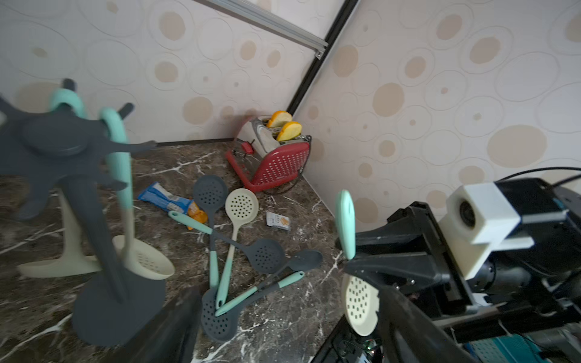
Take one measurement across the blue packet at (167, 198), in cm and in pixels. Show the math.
True size ≈ 11.7 cm
Opposite edges: (145, 189), (188, 207)
Size in the image = √((188 - 145)² + (207 - 189)²) = 47 px
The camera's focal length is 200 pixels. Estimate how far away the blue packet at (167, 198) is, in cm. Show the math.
Distance = focal length · true size / size in the image = 200 · 11.7 / 47 = 49.8 cm
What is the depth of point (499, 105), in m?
0.533
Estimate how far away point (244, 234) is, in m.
0.611
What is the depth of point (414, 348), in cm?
7.0
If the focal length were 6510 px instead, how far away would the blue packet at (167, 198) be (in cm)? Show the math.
Distance = focal length · true size / size in the image = 6510 · 11.7 / 47 = 1620.6 cm
